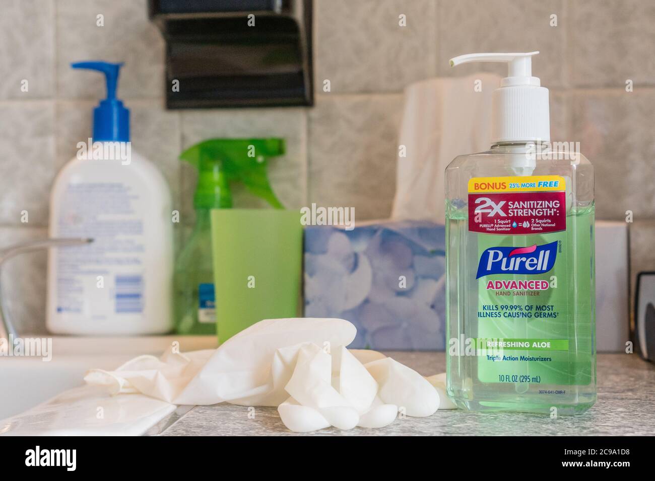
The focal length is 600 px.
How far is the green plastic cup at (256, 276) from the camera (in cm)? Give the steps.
Edges: (221, 209), (221, 343)
True span ≈ 13.9 cm
Span in pixels = 343 - 209 = 134 px
Distance from the camera = focal length * true span / span in pixels = 600 * 13.9 / 134 = 62.2 cm
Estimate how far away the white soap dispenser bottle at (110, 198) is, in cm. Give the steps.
Edges: (115, 62), (108, 334)
True span ≈ 33.7 cm
Span in pixels = sqrt((115 - 108)^2 + (334 - 62)^2) = 272 px
Distance from the camera = focal length * true span / span in pixels = 600 * 33.7 / 272 = 74.3 cm
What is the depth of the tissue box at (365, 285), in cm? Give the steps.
Edges: (303, 285), (444, 285)
True span ≈ 14.6 cm
Span in pixels = 444 - 303 = 141 px
Distance from the camera = focal length * true span / span in pixels = 600 * 14.6 / 141 = 62.1 cm
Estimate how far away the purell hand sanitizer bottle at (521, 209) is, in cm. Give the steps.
Edges: (516, 53), (521, 411)
True span ≈ 22.8 cm
Span in pixels = sqrt((521 - 516)^2 + (411 - 53)^2) = 358 px
Distance from the camera = focal length * true span / span in pixels = 600 * 22.8 / 358 = 38.2 cm
